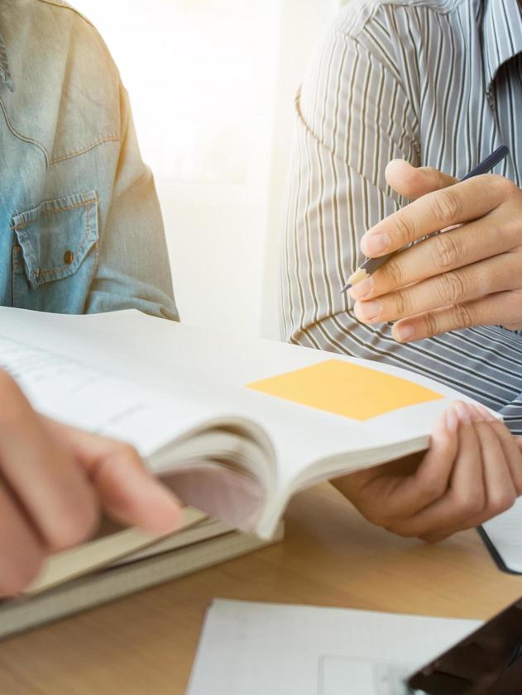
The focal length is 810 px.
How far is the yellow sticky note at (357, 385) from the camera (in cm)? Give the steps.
Opposite edges: (248, 384), (442, 397)
True span ≈ 12.5 cm
Span in the image = sqrt((442 - 248)^2 + (397 - 384)^2) = 194 px
Distance = focal length * true span / span in the image = 810 * 12.5 / 194 = 52.2 cm
